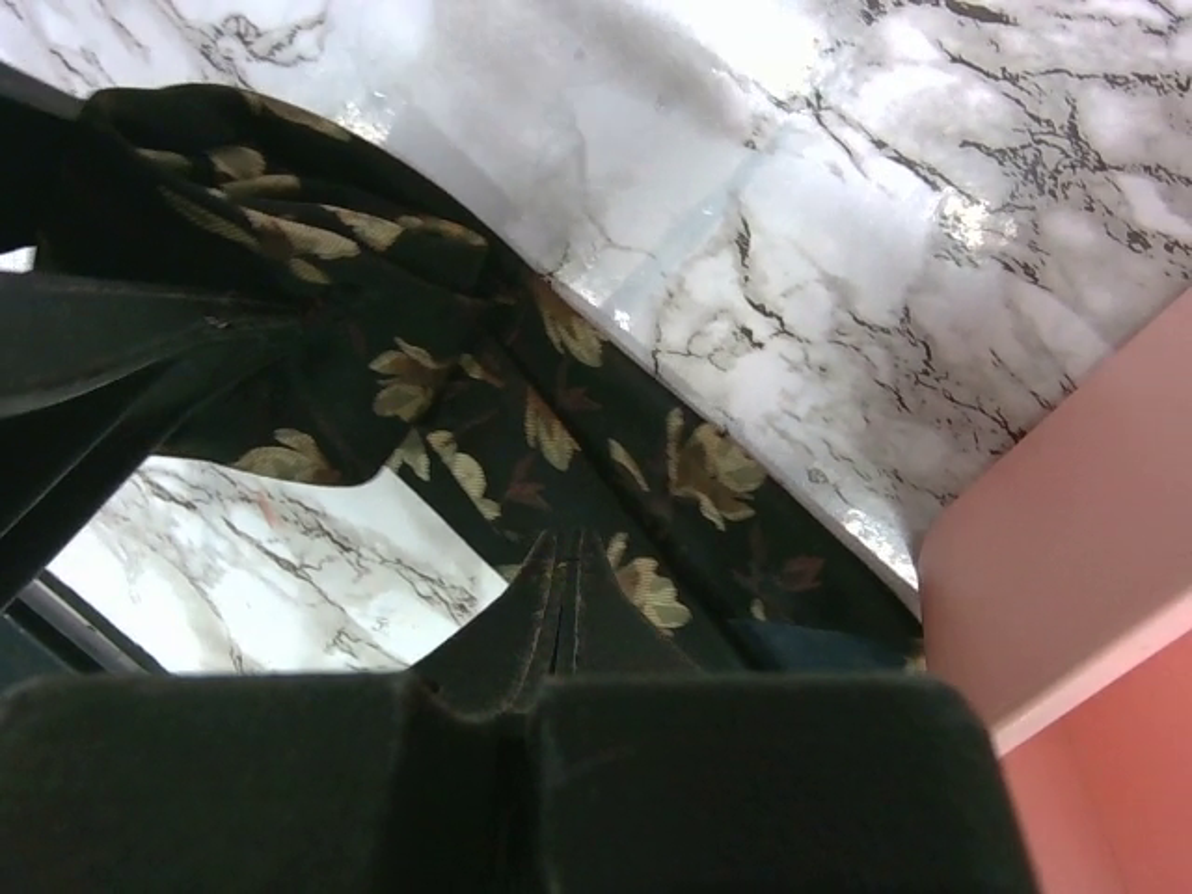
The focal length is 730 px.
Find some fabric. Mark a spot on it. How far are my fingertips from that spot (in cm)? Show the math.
Where the fingertips would meet: pixel (571, 547), depth ≈ 14.9 cm
Fabric: pixel (444, 371), depth ≈ 17.1 cm
Ahead = object depth − fingertip depth = 17.1 − 14.9 = 2.2 cm
Right of the fingertips ≈ -3.0 cm
Down from the fingertips ≈ -3.8 cm
Distance = √(ahead² + right² + down²) = √(2.2² + (-3.0)² + (-3.8)²) = 5.3 cm
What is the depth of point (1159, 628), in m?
0.088
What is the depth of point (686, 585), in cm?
18.4
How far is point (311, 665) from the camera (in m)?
0.243
